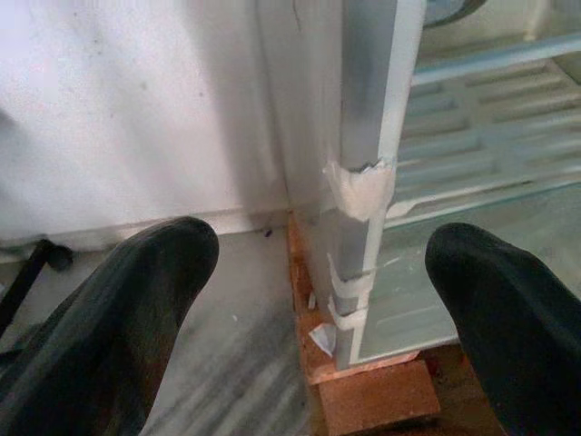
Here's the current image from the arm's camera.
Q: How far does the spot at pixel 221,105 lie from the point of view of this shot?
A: 66.0 centimetres
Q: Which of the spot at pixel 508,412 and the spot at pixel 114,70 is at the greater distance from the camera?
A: The spot at pixel 114,70
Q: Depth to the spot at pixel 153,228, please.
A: 8.5 centimetres
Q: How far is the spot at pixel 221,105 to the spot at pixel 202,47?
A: 10.9 centimetres
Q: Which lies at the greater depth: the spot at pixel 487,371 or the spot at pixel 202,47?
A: The spot at pixel 202,47
